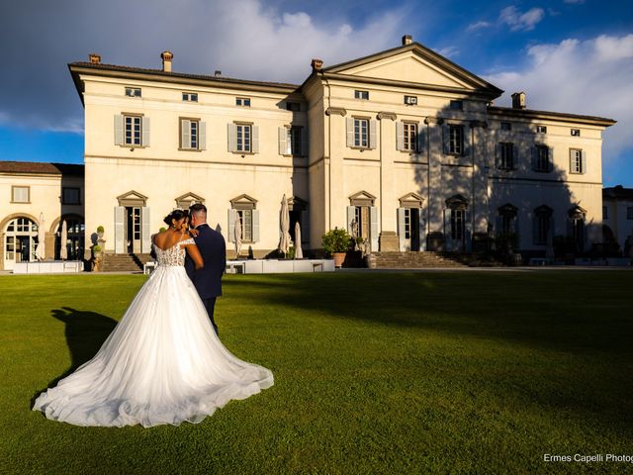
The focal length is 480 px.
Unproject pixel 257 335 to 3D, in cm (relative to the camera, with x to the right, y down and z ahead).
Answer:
(-86, 144, 698)

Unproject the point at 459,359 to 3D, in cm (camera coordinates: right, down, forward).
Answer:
(163, 139, 547)

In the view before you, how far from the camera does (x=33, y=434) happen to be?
133 inches

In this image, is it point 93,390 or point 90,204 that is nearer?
point 93,390

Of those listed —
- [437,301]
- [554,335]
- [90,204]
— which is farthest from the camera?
[90,204]

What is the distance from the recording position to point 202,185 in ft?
94.9

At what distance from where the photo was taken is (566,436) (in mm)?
3291

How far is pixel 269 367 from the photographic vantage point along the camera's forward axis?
516 cm

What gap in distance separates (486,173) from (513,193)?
4178 millimetres

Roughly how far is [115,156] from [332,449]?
27.5 meters

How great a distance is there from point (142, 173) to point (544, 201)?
2814cm

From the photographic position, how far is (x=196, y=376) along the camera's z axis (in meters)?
4.41

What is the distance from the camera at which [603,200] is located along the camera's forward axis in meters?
42.3

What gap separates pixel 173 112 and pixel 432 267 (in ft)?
58.2

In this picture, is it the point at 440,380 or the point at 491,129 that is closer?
the point at 440,380

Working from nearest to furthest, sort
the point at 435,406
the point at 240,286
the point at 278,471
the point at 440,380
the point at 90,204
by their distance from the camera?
the point at 278,471
the point at 435,406
the point at 440,380
the point at 240,286
the point at 90,204

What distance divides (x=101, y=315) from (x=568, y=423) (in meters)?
8.22

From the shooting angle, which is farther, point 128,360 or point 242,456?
point 128,360

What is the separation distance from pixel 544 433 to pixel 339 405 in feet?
4.98

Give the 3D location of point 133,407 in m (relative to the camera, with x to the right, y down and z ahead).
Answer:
(-1.47, 1.36, 3.85)

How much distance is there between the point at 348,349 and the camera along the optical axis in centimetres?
600

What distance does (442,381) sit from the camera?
15.1 feet

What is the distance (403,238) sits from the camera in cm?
3017
